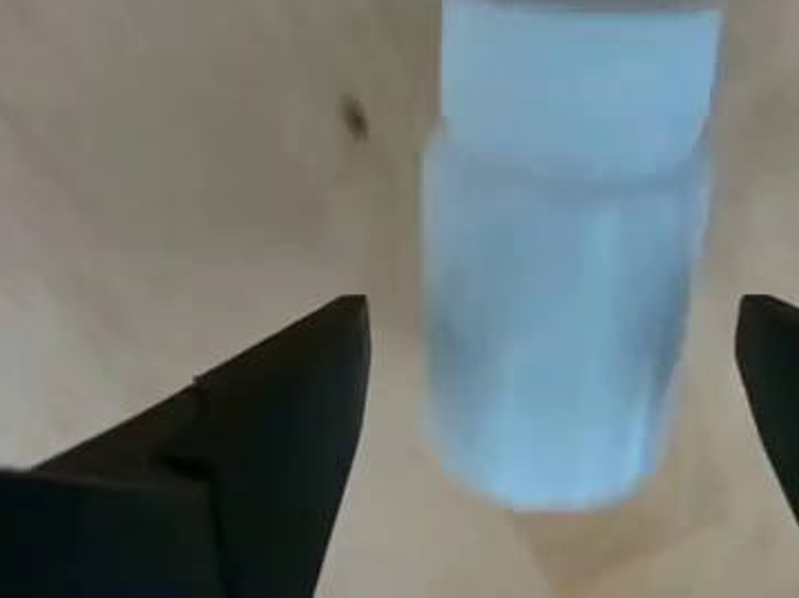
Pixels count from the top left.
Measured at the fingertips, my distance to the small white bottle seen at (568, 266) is 1.5 centimeters.
